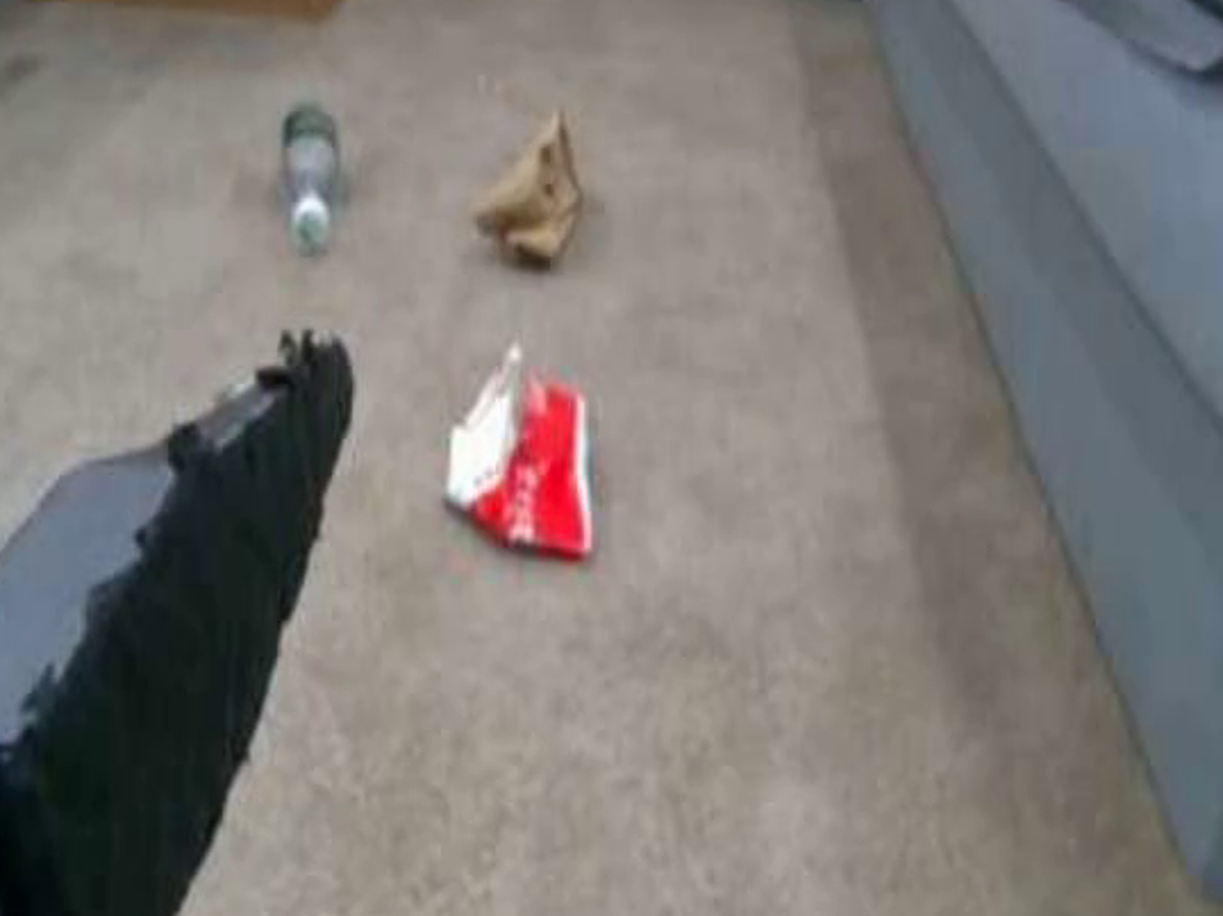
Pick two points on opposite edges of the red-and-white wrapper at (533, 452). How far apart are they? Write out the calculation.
Real span ≈ 10.1 cm
Edges: (448, 452), (587, 452)
Span in the image = 587 - 448 = 139 px
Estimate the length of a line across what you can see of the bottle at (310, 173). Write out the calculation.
Real span ≈ 14.8 cm
Edges: (310, 103), (310, 253)
Span in the image = 253 - 103 = 150 px
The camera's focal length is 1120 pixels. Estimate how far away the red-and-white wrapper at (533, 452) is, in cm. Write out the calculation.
Depth = focal length × real span / span in the image = 1120 × 10.1 / 139 = 81.4 cm
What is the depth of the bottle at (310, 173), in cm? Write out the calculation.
Depth = focal length × real span / span in the image = 1120 × 14.8 / 150 = 110.5 cm
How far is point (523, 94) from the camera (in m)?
1.43
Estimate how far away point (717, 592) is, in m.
0.75
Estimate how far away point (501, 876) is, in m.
0.57
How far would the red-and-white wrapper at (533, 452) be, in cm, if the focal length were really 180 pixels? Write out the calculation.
Depth = focal length × real span / span in the image = 180 × 10.1 / 139 = 13.1 cm
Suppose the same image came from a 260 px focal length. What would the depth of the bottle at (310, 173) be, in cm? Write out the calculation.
Depth = focal length × real span / span in the image = 260 × 14.8 / 150 = 25.7 cm
